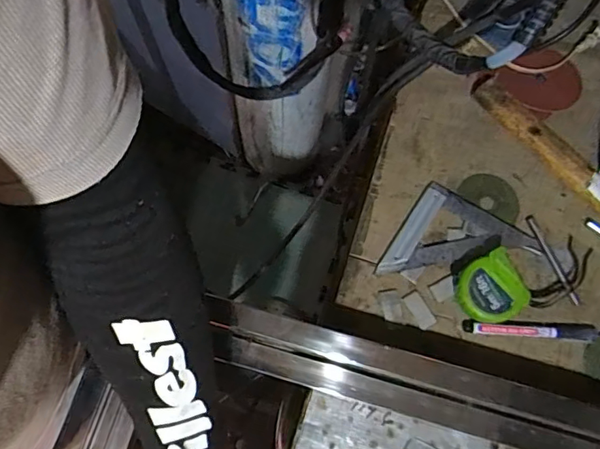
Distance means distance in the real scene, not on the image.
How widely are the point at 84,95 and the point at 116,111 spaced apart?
22 millimetres

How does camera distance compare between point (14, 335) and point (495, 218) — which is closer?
point (14, 335)

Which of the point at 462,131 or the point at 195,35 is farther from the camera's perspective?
the point at 195,35

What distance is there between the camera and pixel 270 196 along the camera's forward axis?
1412 mm

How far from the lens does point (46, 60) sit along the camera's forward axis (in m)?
0.197

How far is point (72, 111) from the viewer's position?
21.9cm

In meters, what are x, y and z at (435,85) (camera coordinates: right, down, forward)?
(0.162, -0.167, 0.625)

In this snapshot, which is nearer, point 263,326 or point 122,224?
point 122,224

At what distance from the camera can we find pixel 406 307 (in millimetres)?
539

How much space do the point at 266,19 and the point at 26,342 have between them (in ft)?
2.241

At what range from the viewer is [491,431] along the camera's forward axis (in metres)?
0.477

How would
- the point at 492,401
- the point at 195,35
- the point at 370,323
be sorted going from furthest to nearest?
the point at 195,35 > the point at 370,323 > the point at 492,401

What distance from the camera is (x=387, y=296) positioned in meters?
0.541

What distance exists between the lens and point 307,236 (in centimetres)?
141.0

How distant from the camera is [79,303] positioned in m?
0.310

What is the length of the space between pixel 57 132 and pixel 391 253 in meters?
0.394

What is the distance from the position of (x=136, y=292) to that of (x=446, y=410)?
0.323 meters

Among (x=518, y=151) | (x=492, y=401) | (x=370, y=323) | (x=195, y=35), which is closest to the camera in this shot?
(x=492, y=401)

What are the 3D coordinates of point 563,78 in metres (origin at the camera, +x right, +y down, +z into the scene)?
(0.320, -0.177, 0.634)

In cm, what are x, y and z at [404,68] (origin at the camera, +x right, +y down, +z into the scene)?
(12.3, -18.3, 61.3)

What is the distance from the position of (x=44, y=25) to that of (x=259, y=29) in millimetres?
726

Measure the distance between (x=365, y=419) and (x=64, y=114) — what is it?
403 millimetres

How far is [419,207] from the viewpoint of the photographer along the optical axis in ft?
1.873
